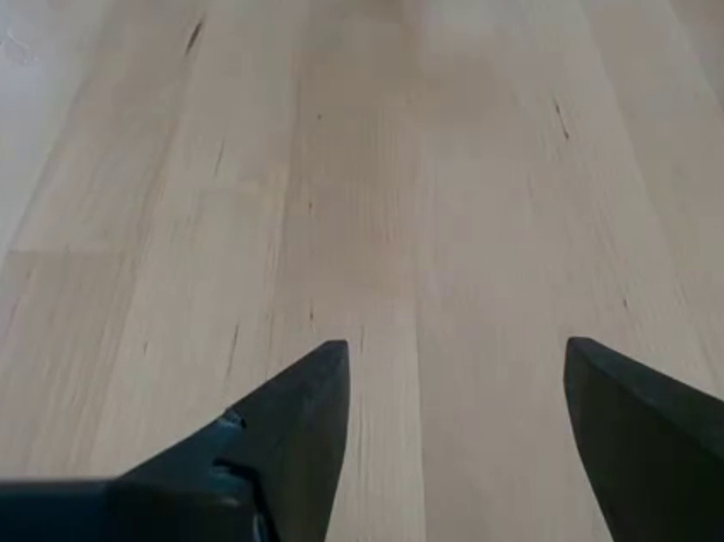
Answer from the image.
Q1. As seen in the photo, which lies farther from the camera: pixel (124, 303) or pixel (389, 501)?
A1. Pixel (124, 303).

Q2. I'd like the distance from the camera to pixel (223, 433). [cm] No need to be exact. Write numbers in words.
A2. Seven centimetres.

Q3. From this vantage point, how far off is pixel (572, 206) in cm? No need to be exact. Write numbers in words.
A3. Twenty-one centimetres.

